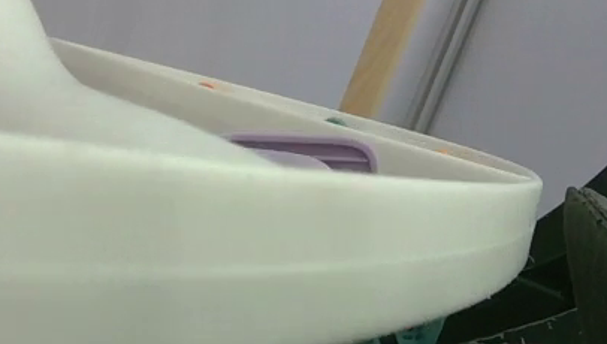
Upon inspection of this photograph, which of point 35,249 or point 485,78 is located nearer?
point 35,249

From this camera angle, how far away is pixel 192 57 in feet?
2.14

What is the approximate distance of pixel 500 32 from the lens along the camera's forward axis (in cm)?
77.0

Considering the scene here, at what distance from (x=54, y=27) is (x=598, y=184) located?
502 mm

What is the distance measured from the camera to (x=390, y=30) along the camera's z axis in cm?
42.0

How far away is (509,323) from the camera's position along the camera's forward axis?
0.17 meters

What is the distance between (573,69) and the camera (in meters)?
0.70

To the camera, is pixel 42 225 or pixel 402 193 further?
pixel 402 193

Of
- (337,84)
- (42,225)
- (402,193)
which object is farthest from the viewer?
(337,84)

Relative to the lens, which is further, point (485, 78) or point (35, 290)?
point (485, 78)

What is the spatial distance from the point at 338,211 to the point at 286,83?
66.9 cm

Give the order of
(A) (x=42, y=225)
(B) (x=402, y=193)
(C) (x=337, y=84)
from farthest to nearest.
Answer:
(C) (x=337, y=84) > (B) (x=402, y=193) > (A) (x=42, y=225)

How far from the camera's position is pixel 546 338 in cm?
16.2

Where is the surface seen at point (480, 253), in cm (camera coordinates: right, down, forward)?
(2.7, 1.2, 9.6)

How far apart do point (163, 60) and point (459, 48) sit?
1.239 feet

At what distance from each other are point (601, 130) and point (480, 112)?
0.540 feet

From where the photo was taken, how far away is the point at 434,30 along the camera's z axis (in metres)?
0.81

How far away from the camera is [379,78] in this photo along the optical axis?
0.43 m

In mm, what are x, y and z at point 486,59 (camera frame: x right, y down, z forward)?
(232, -143, 788)

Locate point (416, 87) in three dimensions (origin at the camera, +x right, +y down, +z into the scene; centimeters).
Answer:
(15.4, -11.5, 85.9)

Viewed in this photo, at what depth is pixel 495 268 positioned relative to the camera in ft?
0.33

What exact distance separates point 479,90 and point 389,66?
0.41 meters
